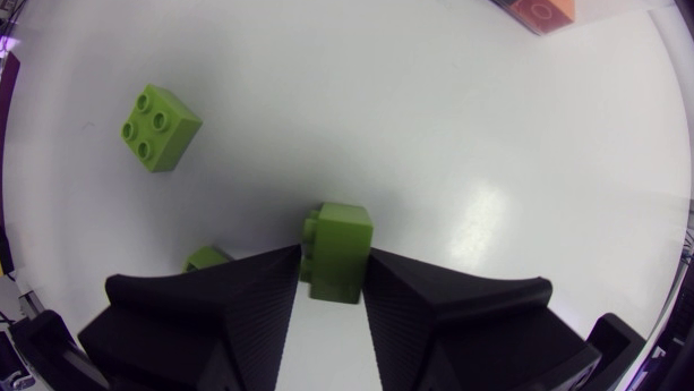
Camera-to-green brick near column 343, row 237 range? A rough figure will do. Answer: 4 in
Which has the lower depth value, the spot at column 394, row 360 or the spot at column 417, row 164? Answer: the spot at column 394, row 360
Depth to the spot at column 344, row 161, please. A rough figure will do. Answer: 4 in
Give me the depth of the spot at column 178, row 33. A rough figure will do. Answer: 4 in
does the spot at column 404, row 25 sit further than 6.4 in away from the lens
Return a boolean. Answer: false
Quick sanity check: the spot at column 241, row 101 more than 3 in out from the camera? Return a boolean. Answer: true
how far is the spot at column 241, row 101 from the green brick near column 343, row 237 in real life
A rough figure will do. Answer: 3 in
